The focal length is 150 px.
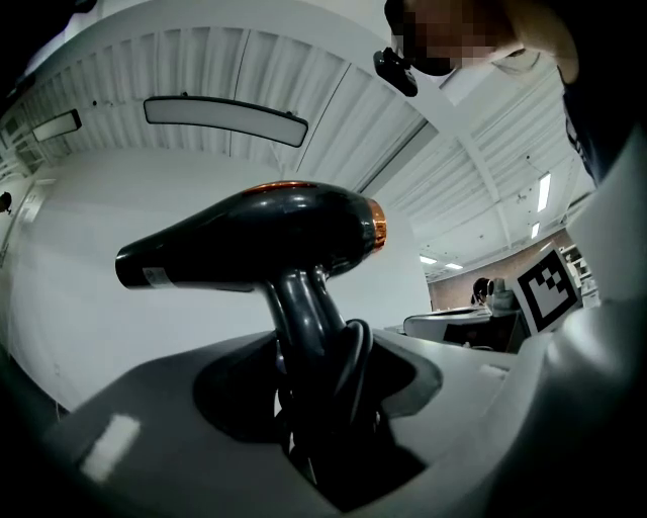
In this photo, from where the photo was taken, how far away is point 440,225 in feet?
7.993

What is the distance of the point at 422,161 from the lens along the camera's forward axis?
1.304 m

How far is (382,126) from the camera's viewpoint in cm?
108.1

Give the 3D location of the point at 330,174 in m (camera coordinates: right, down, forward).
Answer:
(0.072, -0.930, 1.583)

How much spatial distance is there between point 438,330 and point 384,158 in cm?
177.2

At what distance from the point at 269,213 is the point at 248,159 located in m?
1.680

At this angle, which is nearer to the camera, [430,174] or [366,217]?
[366,217]

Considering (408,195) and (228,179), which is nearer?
(228,179)

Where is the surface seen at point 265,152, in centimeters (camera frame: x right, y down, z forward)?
(-56.2, -101.7, 125.0)

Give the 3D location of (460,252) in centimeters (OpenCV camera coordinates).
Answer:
(405.3, -15.0, 363.0)

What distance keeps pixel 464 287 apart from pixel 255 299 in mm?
6819

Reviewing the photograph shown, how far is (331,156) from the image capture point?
137.7 cm

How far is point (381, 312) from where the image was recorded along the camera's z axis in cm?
129.2

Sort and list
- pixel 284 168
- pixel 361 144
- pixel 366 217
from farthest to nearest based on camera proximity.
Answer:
pixel 284 168, pixel 361 144, pixel 366 217

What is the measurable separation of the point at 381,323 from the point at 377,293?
269mm

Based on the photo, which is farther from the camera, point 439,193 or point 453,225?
point 453,225

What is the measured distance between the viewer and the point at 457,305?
4.580 metres

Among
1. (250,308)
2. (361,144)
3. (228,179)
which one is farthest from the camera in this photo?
(361,144)

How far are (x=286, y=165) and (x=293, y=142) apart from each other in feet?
2.056

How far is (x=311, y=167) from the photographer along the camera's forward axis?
1483mm

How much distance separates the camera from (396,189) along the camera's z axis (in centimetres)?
173.0

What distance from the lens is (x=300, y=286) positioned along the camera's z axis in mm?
96

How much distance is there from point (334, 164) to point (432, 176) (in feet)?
3.923
